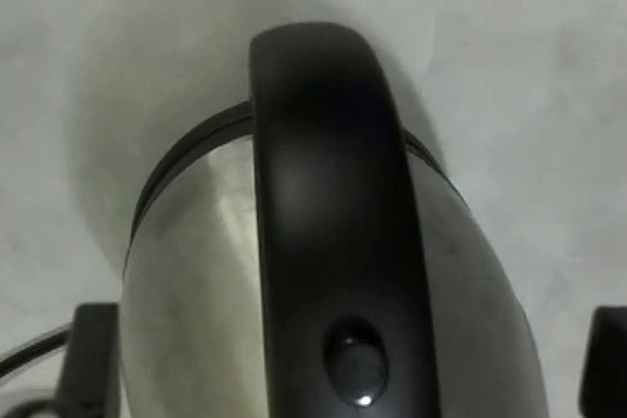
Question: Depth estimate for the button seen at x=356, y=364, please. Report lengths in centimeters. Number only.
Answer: 19.9

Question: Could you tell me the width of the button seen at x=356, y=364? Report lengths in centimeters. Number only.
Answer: 1.4

